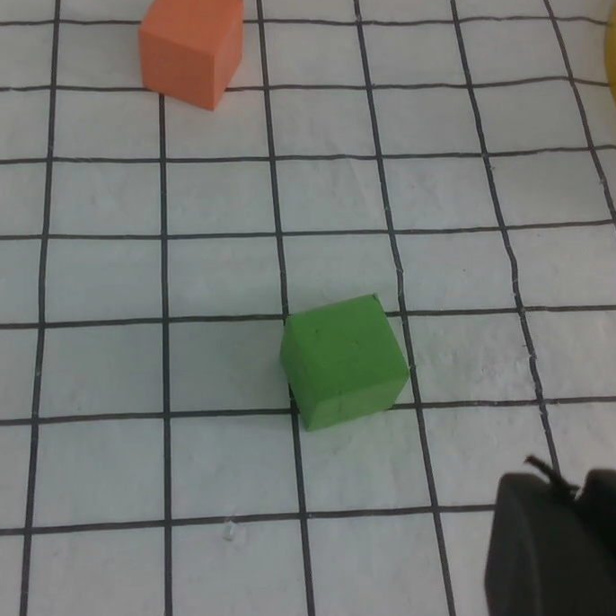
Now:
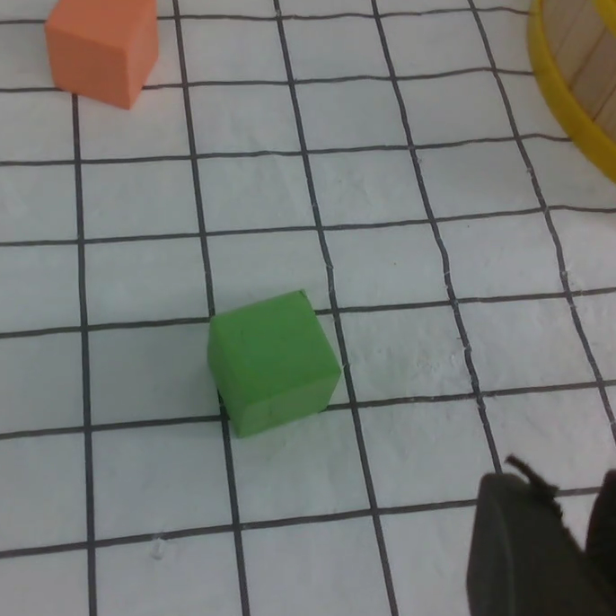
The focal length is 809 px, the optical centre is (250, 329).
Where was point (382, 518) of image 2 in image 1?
[443, 516]
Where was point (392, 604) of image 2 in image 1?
[449, 598]
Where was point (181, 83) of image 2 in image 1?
[263, 86]
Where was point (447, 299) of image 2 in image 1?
[514, 307]
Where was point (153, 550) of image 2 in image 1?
[224, 532]
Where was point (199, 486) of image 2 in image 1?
[269, 474]
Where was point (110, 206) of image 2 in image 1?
[192, 203]
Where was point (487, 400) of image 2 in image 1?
[549, 407]
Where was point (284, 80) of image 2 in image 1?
[361, 85]
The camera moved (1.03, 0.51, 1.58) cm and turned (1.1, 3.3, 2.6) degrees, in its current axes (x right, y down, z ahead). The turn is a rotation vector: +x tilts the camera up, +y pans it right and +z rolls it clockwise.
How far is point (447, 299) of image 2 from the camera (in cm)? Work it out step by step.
Same point in image 1: (514, 307)
Lens distortion: small
Corrected for the turn = (514, 307) rotated by (-1.1, -3.3, -2.6) degrees = (462, 312)
Shift in x = 462 - 447 = 15 px
Pixels from centre = 462 - 250 = 212 px
Depth = (focal length * move right - pixels from centre * move ahead) / shift = (809 * 1.03 - 212 * 1.58) / 15 = (833.27 - 334.96) / 15 = 498.31 / 15 = 33.2 cm
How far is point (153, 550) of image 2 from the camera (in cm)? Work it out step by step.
Same point in image 1: (224, 532)
Lens distortion: small
Corrected for the turn = (224, 532) rotated by (-1.1, -3.3, -2.6) degrees = (187, 551)
Shift in x = 187 - 153 = 34 px
Pixels from centre = 187 - 250 = -63 px
Depth = (focal length * move right - pixels from centre * move ahead) / shift = (809 * 1.03 - (-63) * 1.58) / 34 = (833.27 - (-99.54)) / 34 = 932.81 / 34 = 27.4 cm
